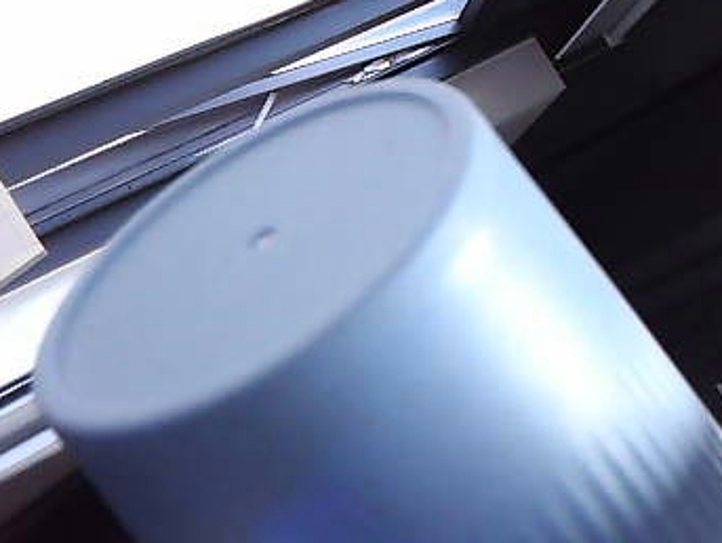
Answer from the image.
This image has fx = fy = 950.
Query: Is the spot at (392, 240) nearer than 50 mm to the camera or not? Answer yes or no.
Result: no
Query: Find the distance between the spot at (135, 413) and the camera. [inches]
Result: 3.3 in
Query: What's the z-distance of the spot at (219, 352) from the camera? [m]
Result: 0.083 m
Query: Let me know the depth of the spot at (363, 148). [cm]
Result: 9.7 cm
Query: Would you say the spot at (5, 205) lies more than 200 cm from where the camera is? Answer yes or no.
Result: no
